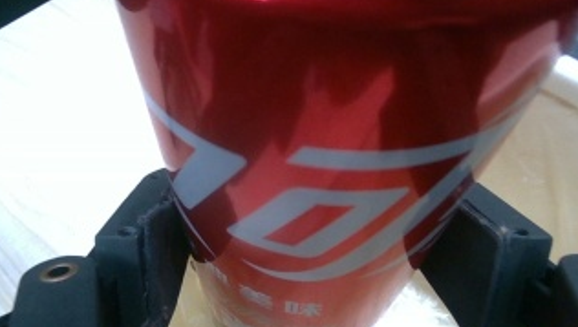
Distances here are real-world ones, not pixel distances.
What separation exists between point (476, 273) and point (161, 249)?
61 mm

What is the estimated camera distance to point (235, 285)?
7.5 cm

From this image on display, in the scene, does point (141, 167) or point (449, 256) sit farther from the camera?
point (141, 167)

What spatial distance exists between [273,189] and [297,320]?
38 mm

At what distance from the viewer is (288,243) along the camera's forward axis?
0.200ft

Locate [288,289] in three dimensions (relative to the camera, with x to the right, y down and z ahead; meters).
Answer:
(0.000, 0.022, 0.070)

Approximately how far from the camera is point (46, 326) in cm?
5.2

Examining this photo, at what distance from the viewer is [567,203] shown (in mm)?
161

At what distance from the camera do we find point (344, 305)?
0.249 ft

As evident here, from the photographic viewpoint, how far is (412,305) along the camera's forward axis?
0.764 ft

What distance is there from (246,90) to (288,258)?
31 mm

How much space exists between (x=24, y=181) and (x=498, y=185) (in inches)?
11.90

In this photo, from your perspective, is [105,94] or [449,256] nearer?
[449,256]

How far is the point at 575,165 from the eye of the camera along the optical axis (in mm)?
149

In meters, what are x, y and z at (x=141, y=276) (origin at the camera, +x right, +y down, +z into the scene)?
(-0.026, 0.020, 0.070)

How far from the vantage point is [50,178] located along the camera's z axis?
0.924ft

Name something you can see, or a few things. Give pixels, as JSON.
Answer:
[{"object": "red drink can", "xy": [353, 108]}]

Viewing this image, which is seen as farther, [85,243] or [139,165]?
[139,165]
